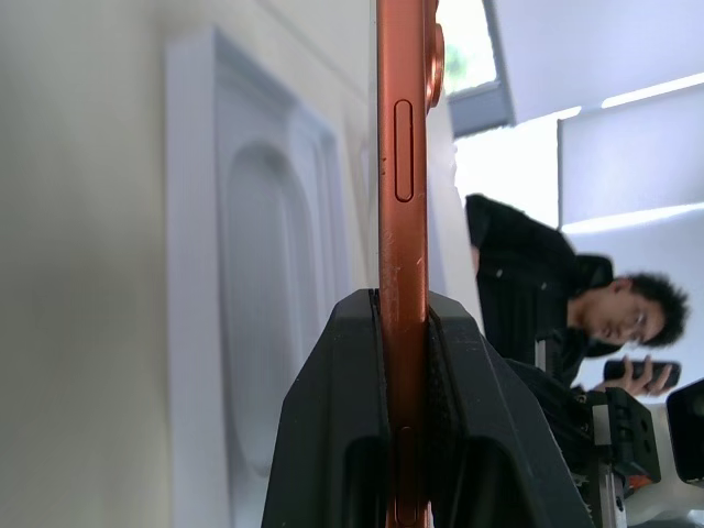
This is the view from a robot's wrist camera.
Between point x=103, y=123 and point x=334, y=105, the one more in the foreground is point x=103, y=123.
The depth of point x=416, y=303 is 74 mm.
When point x=162, y=243 and point x=385, y=351 are compared by camera distance, the farther is point x=162, y=243.
Measured from the camera, point x=407, y=177 is 76 mm away.
